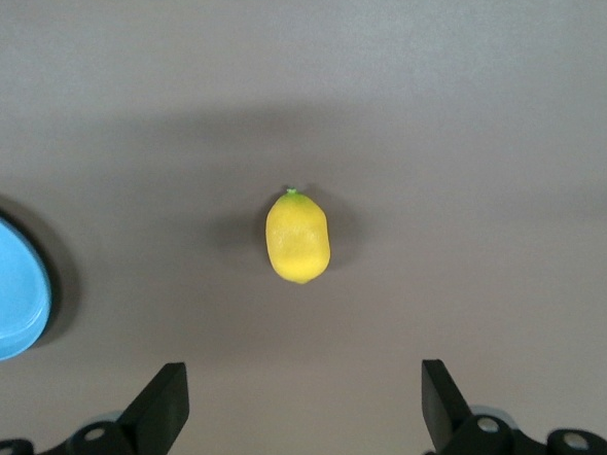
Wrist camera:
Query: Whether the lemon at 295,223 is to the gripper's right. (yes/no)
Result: no
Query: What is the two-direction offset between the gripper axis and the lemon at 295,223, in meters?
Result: You'd move 0.020 metres left and 0.033 metres up.
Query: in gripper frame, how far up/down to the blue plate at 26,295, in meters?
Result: Go 0.053 metres down.
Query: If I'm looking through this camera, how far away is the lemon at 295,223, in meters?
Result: Depth: 0.365 metres.
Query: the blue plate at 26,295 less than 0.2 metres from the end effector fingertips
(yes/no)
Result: no
